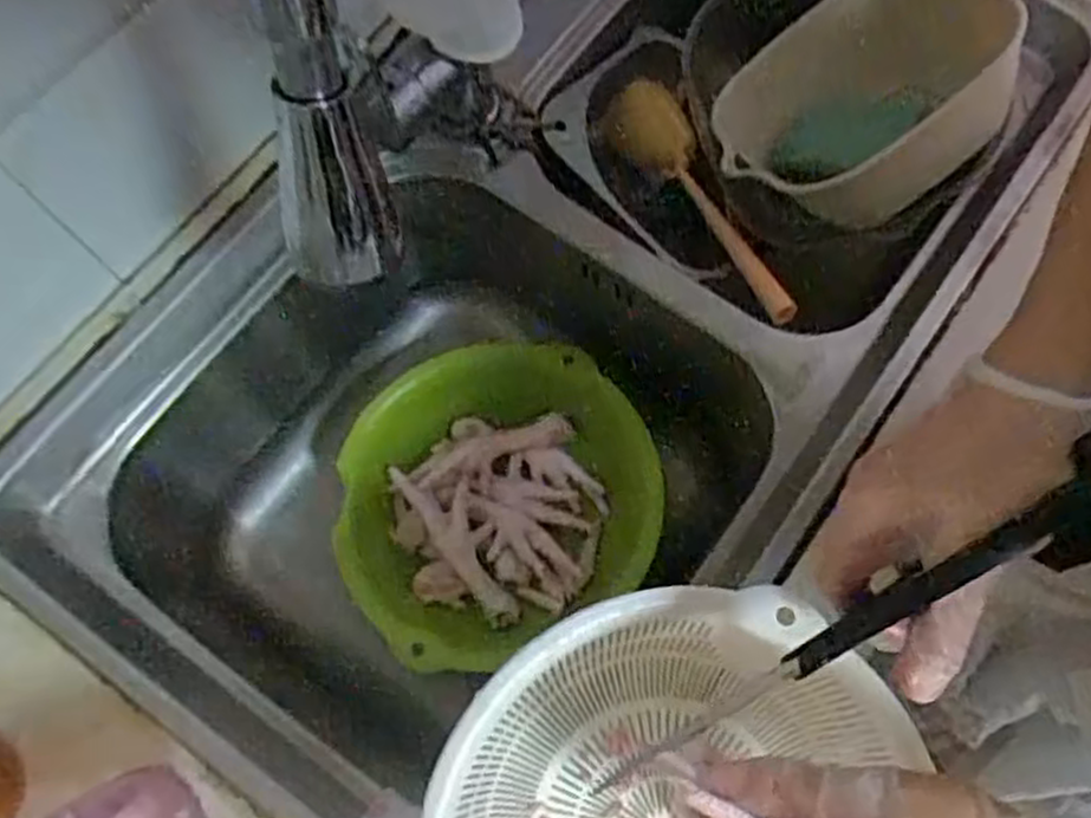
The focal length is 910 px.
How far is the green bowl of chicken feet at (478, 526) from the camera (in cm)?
70.0
